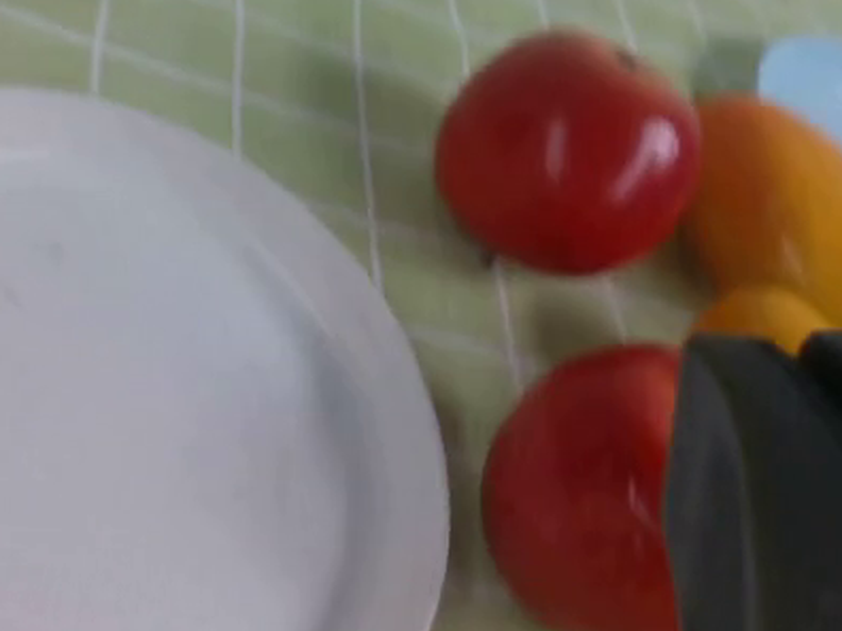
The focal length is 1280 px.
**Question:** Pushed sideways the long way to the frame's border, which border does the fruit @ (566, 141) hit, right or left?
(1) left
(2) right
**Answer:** 1

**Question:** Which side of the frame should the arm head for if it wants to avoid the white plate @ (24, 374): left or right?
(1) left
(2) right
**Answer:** 2

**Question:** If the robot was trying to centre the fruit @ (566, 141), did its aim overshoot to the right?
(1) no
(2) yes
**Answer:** 1

